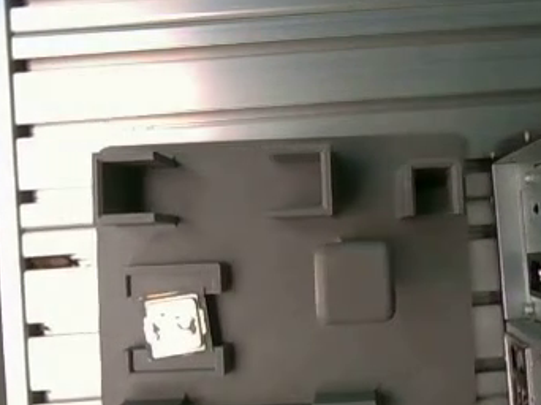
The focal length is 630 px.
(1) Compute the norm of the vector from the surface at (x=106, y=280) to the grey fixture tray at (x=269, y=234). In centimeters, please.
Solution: It comes to 9.9 centimeters.
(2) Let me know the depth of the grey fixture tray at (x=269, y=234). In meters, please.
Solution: That's 0.372 meters.
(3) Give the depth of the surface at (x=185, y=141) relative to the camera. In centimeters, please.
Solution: Roughly 38.9 centimeters.
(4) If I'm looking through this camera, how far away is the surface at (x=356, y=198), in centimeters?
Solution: 36.6 centimeters from the camera.
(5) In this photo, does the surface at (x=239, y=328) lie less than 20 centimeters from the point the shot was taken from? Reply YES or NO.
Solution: NO.
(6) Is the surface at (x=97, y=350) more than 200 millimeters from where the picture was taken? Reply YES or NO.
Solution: YES.
